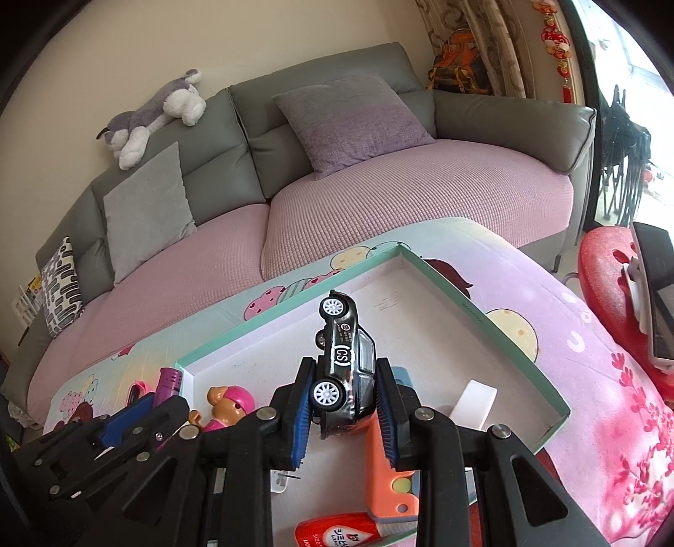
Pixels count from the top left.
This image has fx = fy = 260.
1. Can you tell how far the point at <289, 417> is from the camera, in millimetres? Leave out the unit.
76
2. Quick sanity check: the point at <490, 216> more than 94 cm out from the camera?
No
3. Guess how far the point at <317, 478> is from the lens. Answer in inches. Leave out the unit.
6.1
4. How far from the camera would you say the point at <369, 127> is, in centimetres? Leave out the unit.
65.8
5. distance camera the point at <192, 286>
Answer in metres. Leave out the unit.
0.459
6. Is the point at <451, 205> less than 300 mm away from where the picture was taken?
No
